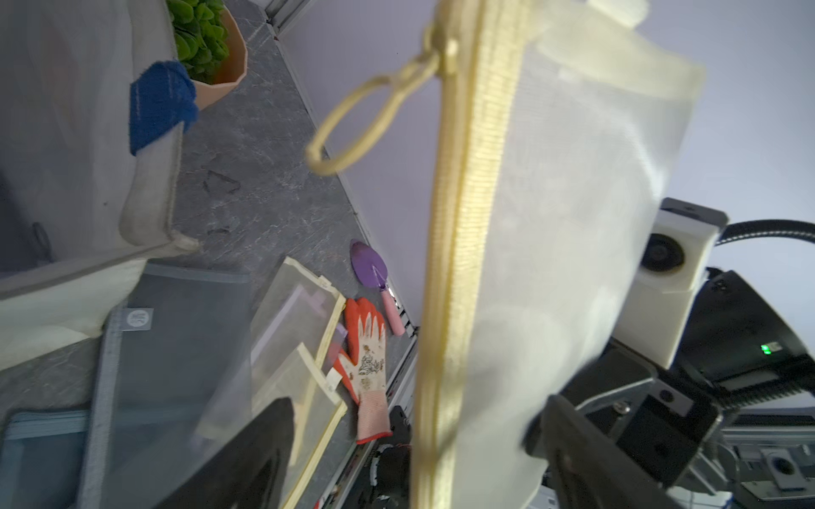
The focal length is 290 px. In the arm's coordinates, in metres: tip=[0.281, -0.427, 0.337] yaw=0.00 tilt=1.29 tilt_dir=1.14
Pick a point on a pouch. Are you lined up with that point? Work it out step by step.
Pouch: pixel (551, 221)
Spot straight below the gripper: (109, 441)
Gap right in the picture ≈ -0.014 m (measured in the arm's xy plane; from this camera angle, the point appears right of the landing spot)
Gap up in the picture ≈ 0.040 m
Picture right, in the arm's axes = (cos(yaw), sin(yaw)) = (cos(0.00), sin(0.00)) = (1.000, 0.000)
Picture up, in the arm's axes = (-sin(yaw), cos(yaw)) = (0.000, 1.000)
Move = gap right * picture right + gap up * picture up = -0.014 * (1.000, 0.000) + 0.040 * (0.000, 1.000) = (-0.014, 0.040) m
Goal = tip + move = (0.281, -0.427) + (-0.014, 0.040) = (0.267, -0.387) m
Length of the move = sqrt((-0.014)^2 + 0.040^2) = 0.042 m
Lined up (within 0.02 m)? 0.042 >= 0.02, so no
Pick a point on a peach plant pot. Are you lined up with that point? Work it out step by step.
Peach plant pot: pixel (219, 67)
Spot straight below the gripper: (109, 441)
Gap right in the picture ≈ -0.082 m (measured in the arm's xy plane; from this camera angle, the point appears right of the landing spot)
Gap up in the picture ≈ 0.314 m
Picture right, in the arm's axes = (cos(yaw), sin(yaw)) = (cos(0.00), sin(0.00)) = (1.000, 0.000)
Picture up, in the arm's axes = (-sin(yaw), cos(yaw)) = (0.000, 1.000)
Move = gap right * picture right + gap up * picture up = -0.082 * (1.000, 0.000) + 0.314 * (0.000, 1.000) = (-0.082, 0.314) m
Goal = tip + move = (0.281, -0.427) + (-0.082, 0.314) = (0.199, -0.113) m
Length of the move = sqrt((-0.082)^2 + 0.314^2) = 0.325 m
Lined up (within 0.02 m)? 0.325 >= 0.02, so no
